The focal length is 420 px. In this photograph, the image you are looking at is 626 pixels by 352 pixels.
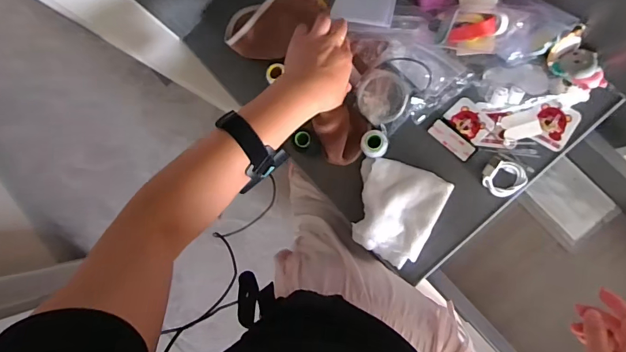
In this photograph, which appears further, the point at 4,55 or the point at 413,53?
the point at 4,55

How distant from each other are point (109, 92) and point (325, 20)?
1094mm

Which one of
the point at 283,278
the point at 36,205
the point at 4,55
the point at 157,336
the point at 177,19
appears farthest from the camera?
the point at 4,55

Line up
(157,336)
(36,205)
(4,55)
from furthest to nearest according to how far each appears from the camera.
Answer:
(4,55) > (36,205) > (157,336)

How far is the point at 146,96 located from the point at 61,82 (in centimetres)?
24.7

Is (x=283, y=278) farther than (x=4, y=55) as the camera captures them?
No

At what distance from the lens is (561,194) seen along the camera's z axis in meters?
0.618

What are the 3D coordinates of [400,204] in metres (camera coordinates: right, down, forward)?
(0.108, 0.035, 0.512)

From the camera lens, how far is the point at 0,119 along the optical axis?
4.641 feet

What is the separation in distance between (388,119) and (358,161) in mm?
65

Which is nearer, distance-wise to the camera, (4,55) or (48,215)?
(48,215)

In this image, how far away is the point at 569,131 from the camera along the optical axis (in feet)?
1.648

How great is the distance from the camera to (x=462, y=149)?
51.6cm

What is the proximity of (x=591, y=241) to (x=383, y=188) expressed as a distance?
350 mm

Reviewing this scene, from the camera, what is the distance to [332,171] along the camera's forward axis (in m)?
0.531

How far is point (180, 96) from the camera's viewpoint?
122.0 cm

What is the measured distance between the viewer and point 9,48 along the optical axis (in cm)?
149.0

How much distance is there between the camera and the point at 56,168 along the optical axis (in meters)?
1.279

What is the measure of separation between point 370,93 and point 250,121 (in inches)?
7.39

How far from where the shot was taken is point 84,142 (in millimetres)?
1318

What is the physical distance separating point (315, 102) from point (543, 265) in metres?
0.468

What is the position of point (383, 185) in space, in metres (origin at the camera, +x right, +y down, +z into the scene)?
(0.088, 0.012, 0.516)

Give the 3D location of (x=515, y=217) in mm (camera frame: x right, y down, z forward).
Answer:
(311, 63, 637)
